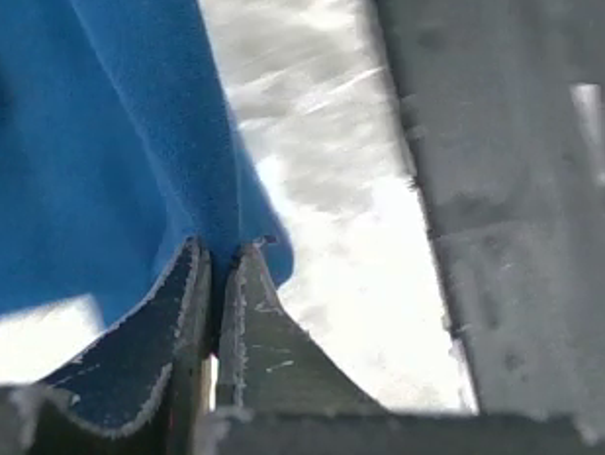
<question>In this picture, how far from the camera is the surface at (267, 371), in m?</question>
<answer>0.087</answer>
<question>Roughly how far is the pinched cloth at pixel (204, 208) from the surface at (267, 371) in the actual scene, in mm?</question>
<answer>64</answer>
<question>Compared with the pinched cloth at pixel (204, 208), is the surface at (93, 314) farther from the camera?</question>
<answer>Yes</answer>
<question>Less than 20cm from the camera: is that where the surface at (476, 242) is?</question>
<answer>No</answer>
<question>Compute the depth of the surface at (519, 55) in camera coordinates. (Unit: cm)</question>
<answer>27.7</answer>
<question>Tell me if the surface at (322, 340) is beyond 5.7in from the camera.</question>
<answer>Yes</answer>
